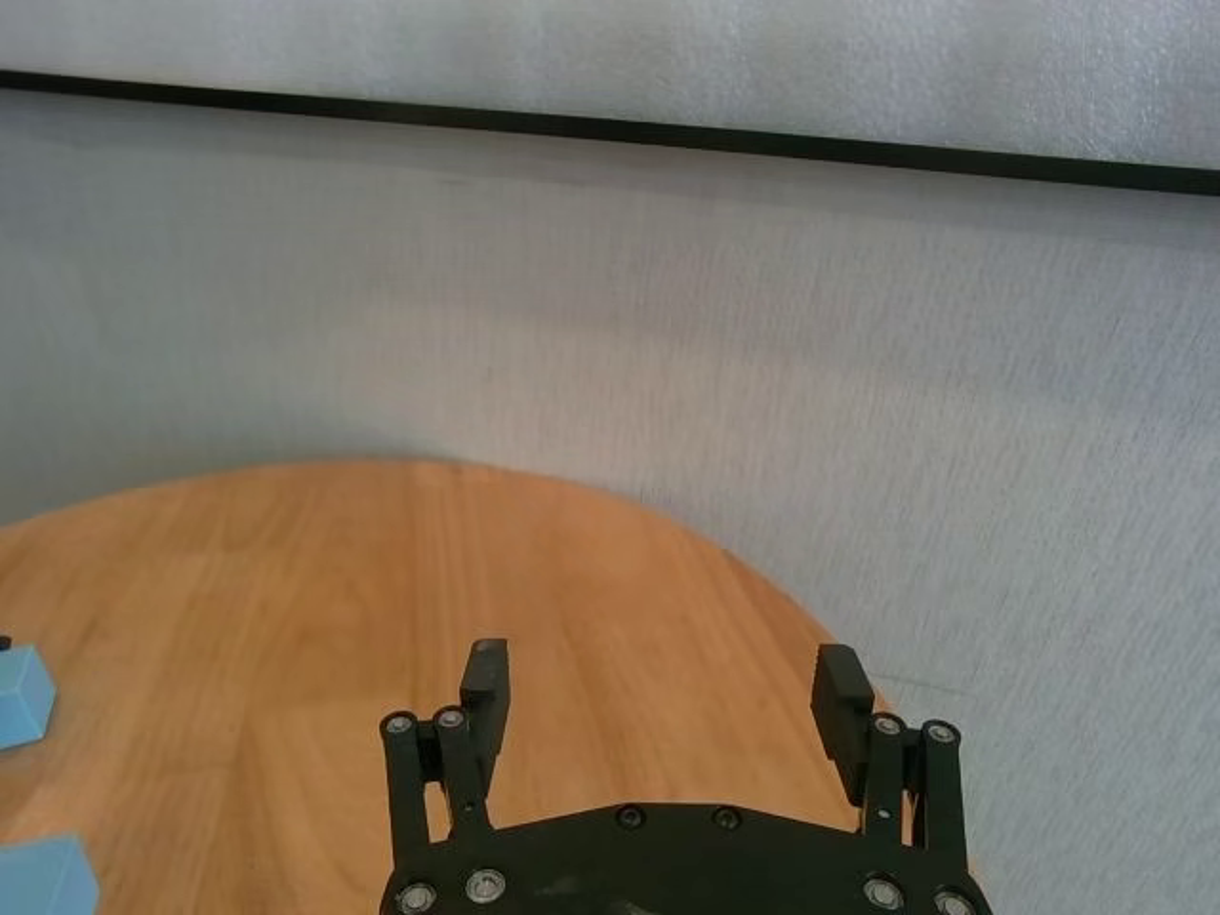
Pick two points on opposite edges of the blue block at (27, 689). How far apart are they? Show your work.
True size ~ 4.1 cm
Opposite edges: (27, 647), (27, 742)
Size in the image = 742 - 647 = 95 px
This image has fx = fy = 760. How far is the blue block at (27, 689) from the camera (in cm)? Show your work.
Distance from the camera = focal length * true size / size in the image = 760 * 4.1 / 95 = 32.8 cm
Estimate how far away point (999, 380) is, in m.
0.442
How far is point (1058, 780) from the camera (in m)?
0.554
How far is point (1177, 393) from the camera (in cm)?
41.8
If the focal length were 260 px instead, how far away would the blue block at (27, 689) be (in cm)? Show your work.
Distance from the camera = focal length * true size / size in the image = 260 * 4.1 / 95 = 11.2 cm
